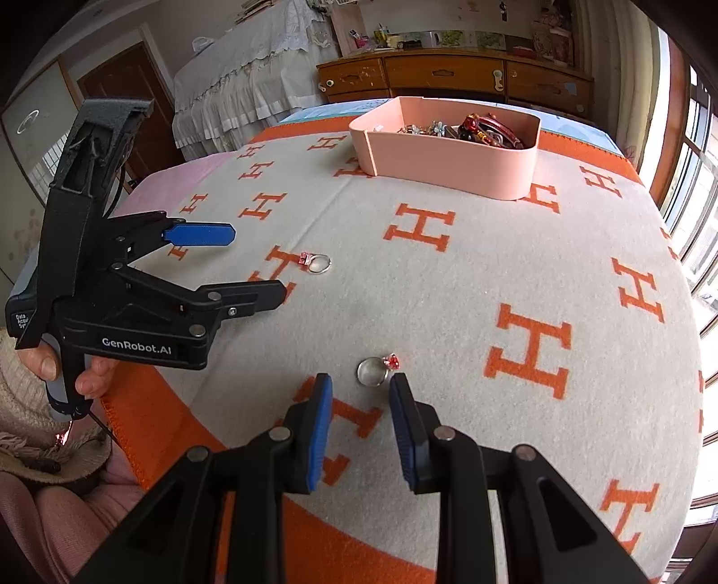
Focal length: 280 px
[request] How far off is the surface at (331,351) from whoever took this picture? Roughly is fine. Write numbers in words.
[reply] six inches
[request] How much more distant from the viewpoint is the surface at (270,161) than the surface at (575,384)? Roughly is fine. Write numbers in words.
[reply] nine inches
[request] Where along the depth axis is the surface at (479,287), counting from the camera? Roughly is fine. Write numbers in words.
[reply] six inches
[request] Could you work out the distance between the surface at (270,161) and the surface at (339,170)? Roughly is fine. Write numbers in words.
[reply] six inches
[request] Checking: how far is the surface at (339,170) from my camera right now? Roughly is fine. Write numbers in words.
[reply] ten inches
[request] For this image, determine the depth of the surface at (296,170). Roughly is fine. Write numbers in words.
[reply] twelve inches
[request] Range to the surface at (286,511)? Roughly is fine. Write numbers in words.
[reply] four inches
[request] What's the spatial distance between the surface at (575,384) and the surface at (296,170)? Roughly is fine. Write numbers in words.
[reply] thirteen inches
